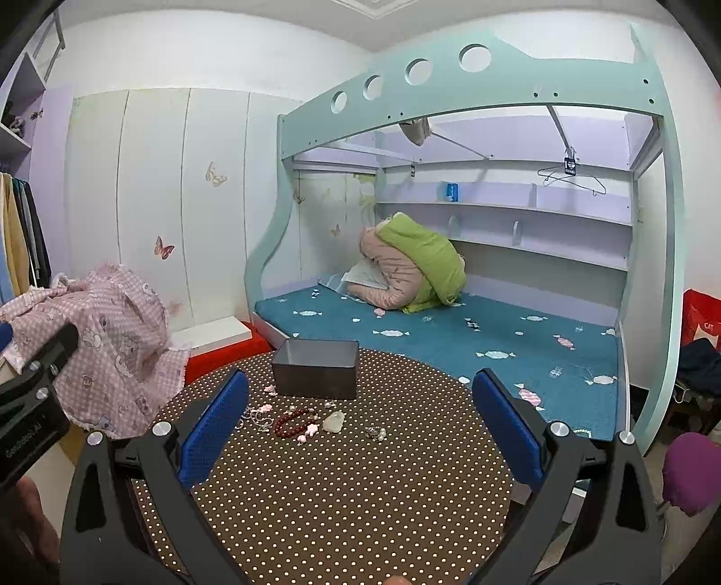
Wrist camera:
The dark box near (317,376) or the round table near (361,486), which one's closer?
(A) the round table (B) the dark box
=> A
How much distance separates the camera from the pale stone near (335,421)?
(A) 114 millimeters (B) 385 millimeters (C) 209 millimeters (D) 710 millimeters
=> B
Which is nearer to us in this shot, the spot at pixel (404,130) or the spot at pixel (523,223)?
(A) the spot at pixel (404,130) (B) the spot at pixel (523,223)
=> A
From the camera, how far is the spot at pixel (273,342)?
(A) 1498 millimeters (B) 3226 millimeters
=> A
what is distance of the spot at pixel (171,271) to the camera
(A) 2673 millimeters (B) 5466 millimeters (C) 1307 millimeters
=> C
